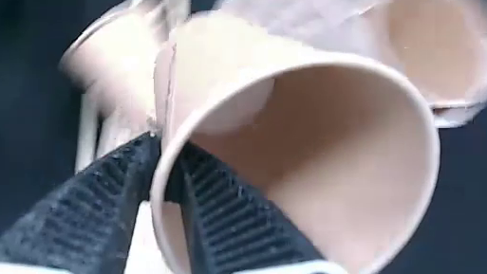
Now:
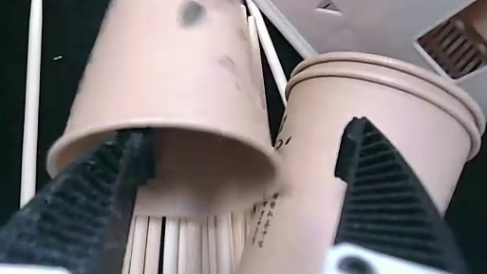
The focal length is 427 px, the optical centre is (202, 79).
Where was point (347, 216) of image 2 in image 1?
on the gripper
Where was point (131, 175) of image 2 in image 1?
on the gripper
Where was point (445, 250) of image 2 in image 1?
on the gripper
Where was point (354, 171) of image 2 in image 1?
on the gripper
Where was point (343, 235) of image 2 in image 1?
on the gripper
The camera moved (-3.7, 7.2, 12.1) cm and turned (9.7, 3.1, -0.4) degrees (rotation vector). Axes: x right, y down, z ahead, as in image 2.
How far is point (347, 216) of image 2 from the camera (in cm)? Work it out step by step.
Match in image 1: it moves with the camera, so can't triangulate
Depth by eye ≈ 9.3 cm
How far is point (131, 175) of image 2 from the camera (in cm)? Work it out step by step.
Match in image 1: it moves with the camera, so can't triangulate
Depth by eye ≈ 11.3 cm
